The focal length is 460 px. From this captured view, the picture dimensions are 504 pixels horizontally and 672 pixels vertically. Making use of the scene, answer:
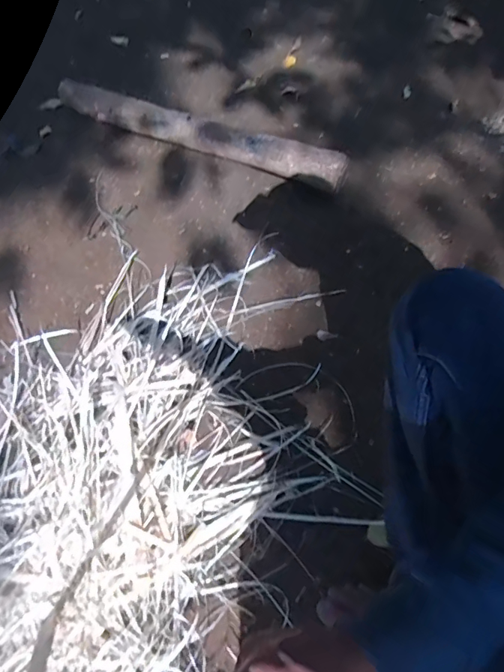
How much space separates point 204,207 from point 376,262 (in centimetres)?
42.7

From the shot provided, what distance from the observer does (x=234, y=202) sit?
1151mm

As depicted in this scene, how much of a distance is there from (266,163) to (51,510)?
34.38 inches

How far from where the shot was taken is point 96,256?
1.022 m

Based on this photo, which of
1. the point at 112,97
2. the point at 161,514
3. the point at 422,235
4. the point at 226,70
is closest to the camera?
the point at 161,514

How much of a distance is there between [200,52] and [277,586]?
166.8cm

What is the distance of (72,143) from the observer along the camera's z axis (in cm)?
134.8

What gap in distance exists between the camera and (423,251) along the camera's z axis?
100.0 centimetres

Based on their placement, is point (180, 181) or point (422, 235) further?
point (180, 181)

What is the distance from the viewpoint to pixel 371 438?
0.752 meters

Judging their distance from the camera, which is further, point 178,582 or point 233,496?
point 233,496

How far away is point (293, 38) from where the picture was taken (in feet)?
5.335

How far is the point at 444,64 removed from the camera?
1.511m

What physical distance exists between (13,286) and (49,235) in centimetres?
16.3

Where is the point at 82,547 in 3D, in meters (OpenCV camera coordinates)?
(-0.236, 0.295, 0.642)

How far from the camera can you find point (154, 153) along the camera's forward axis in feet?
4.067

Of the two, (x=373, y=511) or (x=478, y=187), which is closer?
(x=373, y=511)

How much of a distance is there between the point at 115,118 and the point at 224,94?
37.4 cm

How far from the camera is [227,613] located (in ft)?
1.982

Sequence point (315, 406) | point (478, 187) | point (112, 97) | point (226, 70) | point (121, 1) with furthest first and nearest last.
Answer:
point (121, 1) > point (226, 70) > point (112, 97) > point (478, 187) > point (315, 406)

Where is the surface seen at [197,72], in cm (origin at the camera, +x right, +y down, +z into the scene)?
(-18.2, -88.3, 154.0)

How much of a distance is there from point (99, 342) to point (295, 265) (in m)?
0.445

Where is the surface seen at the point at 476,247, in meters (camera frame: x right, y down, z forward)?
(0.477, -0.187, 0.977)
